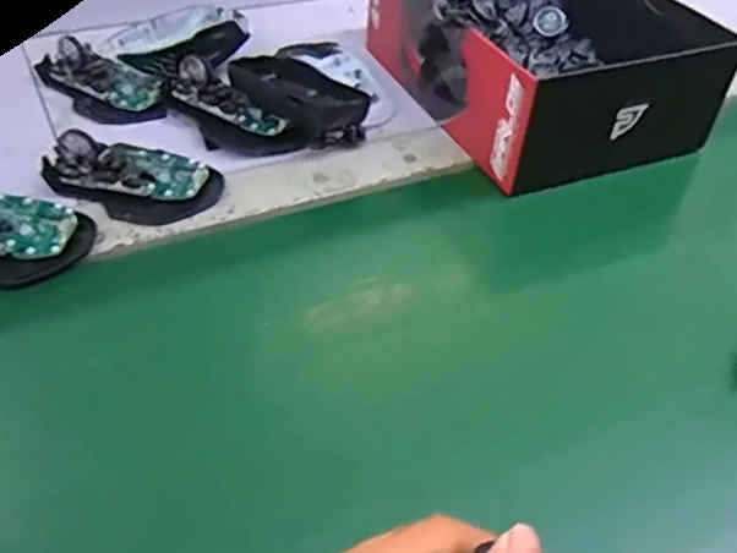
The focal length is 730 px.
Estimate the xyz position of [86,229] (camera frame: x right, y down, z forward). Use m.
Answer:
(-0.174, -0.029, 0.450)

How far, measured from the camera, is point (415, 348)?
1.616 feet

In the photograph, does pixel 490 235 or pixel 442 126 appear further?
pixel 442 126

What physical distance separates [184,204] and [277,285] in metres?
0.079

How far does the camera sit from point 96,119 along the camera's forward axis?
0.546 meters

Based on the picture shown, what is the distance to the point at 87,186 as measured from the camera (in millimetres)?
474

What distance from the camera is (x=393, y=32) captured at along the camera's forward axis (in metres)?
0.618

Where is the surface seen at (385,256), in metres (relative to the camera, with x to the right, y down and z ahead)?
(0.011, -0.014, 0.503)

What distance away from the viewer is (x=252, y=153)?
1.702 ft

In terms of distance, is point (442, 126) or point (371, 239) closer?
point (371, 239)

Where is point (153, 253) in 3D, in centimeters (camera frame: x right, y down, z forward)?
(-13.4, -1.4, 45.4)

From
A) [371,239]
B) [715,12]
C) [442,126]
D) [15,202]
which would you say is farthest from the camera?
[715,12]

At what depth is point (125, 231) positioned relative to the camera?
1.490 feet

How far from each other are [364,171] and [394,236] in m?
0.054

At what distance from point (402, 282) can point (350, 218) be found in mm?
56

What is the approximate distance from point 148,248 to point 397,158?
19.0cm

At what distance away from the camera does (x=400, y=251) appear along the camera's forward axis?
0.505 m

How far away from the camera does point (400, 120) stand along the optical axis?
57.2 cm

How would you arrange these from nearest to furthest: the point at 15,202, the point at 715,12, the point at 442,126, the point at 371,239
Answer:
the point at 15,202, the point at 371,239, the point at 442,126, the point at 715,12

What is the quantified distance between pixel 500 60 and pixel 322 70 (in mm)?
147

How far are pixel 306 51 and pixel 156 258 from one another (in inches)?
8.83

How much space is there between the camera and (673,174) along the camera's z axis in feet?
1.795
